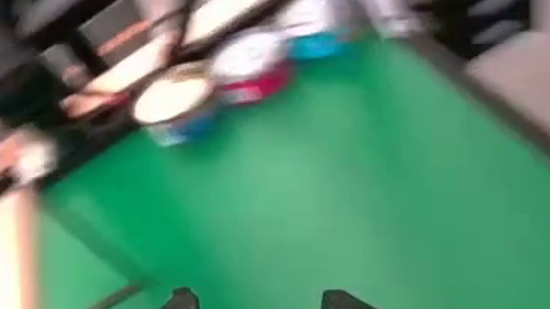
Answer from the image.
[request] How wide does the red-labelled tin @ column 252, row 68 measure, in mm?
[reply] 78 mm
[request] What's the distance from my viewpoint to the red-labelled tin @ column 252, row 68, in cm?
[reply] 49.5 cm
